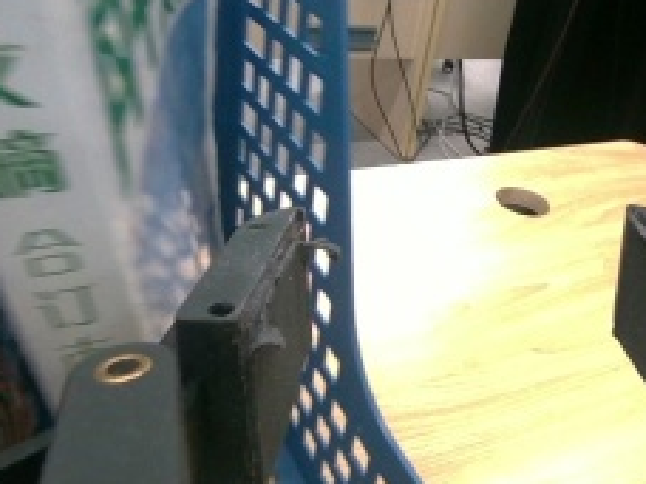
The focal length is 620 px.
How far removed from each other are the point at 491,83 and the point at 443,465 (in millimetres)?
1960

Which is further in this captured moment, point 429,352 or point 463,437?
point 429,352

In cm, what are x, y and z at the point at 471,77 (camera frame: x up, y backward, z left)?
(57.1, -207.0, -51.9)

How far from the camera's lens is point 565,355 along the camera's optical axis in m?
0.37

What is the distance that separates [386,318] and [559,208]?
0.23m

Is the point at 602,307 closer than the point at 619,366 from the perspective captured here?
No

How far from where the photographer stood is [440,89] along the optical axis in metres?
2.17

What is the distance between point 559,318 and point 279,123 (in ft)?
0.84

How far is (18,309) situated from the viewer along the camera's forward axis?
0.09 m

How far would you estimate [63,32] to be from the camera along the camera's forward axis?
7.4cm

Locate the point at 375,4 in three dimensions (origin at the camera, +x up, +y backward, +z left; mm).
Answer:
(619, -1571, -139)

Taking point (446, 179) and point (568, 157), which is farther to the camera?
point (568, 157)

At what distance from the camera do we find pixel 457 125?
2.10m

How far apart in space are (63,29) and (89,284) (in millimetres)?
35

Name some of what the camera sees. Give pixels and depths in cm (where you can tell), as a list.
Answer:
- blue mesh wall (287, 91)
- white-and-green magazine (12, 120): 7.7 cm

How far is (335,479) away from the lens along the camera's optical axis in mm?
247

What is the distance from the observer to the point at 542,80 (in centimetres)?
149.9

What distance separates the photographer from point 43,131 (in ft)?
0.26
